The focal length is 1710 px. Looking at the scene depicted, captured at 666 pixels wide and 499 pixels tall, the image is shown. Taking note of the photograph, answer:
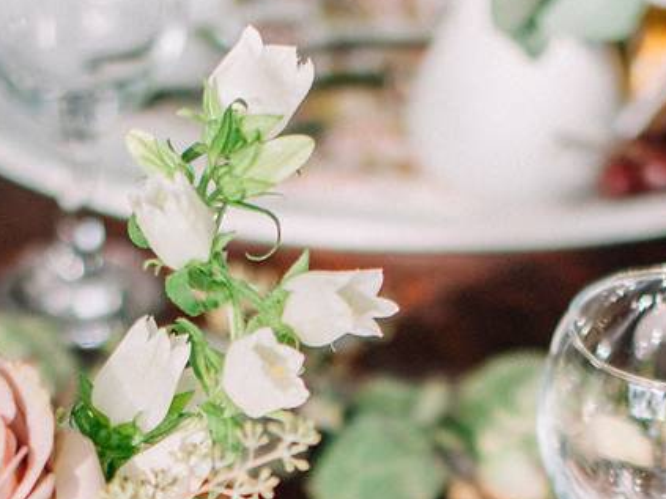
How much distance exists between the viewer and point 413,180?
50.0 inches

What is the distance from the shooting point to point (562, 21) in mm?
1134

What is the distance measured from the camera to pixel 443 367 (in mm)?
1088

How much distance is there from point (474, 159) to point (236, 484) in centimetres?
59

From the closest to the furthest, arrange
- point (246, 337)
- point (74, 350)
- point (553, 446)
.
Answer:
point (246, 337) → point (553, 446) → point (74, 350)

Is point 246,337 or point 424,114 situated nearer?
point 246,337

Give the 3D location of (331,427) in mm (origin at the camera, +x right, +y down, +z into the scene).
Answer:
(-1, 105, 1008)

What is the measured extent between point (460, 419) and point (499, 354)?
86 mm

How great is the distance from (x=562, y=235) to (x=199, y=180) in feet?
1.87

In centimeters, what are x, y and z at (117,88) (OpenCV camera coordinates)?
(-14, -11, 115)

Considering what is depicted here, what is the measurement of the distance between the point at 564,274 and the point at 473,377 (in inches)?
5.4

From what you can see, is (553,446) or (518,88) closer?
(553,446)

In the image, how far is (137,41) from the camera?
3.72ft

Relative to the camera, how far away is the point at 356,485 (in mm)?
959

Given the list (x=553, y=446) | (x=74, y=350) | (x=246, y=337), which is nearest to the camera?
(x=246, y=337)

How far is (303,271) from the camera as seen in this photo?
0.65m

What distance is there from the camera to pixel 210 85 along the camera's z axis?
645 millimetres

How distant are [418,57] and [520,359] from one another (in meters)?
0.43

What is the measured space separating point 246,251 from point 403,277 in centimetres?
11

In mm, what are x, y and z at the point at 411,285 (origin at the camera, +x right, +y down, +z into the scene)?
(53, 25, 1164)

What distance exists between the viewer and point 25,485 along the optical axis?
0.62 metres

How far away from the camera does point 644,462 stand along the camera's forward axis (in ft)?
2.54
